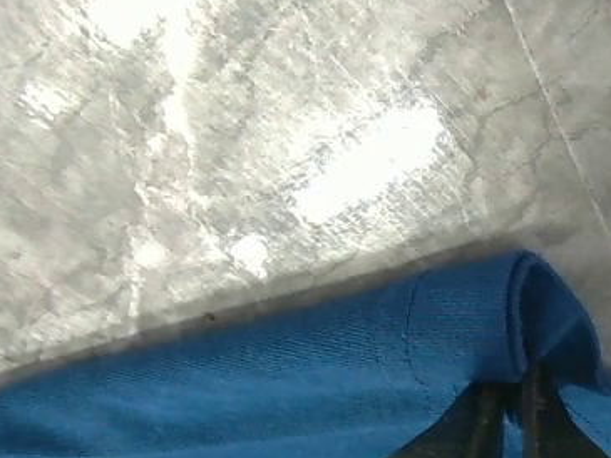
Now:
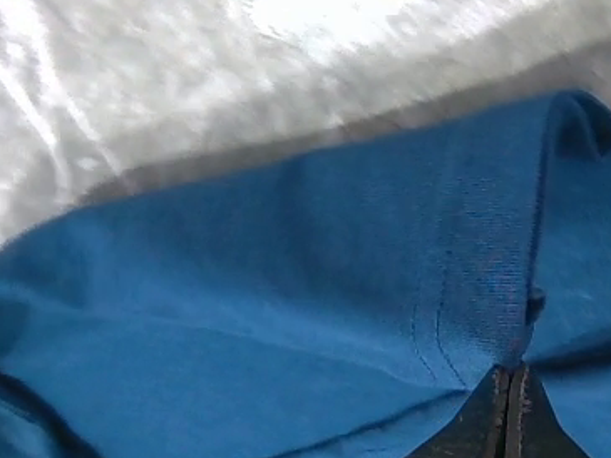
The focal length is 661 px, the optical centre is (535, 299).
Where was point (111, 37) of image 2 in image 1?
out of view
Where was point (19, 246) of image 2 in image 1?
out of view
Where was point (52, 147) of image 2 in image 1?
out of view
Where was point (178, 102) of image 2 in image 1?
out of view
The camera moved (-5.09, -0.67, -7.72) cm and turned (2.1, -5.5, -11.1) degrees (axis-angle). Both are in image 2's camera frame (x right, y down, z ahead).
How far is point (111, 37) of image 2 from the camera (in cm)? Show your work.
Match in image 1: out of view, so can't triangulate
Depth: about 19.5 cm
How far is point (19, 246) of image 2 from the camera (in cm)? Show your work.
Match in image 1: out of view, so can't triangulate
Depth: about 26.9 cm
